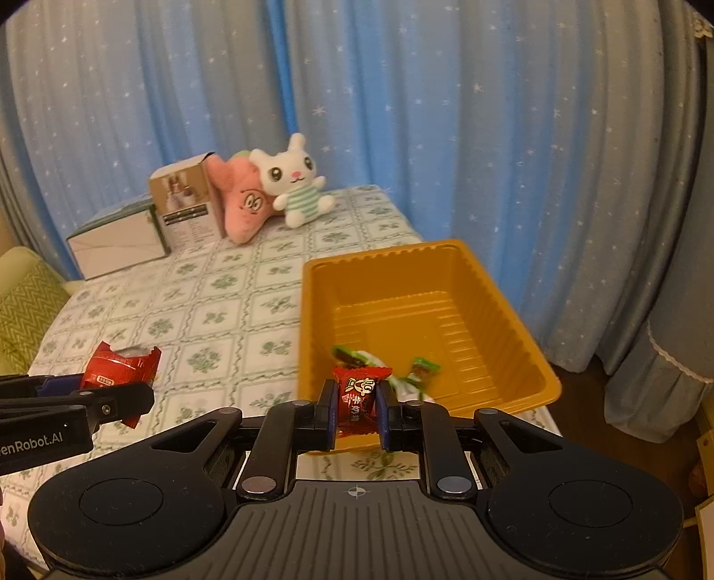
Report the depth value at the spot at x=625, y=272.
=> Approx. 82.2 centimetres.
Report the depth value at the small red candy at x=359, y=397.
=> Approx. 13.3 centimetres.
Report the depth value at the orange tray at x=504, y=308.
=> Approx. 31.6 centimetres.
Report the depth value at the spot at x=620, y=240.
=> Approx. 77.9 centimetres.
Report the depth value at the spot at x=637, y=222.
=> Approx. 71.5 centimetres.
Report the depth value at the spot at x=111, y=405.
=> Approx. 12.5 centimetres.
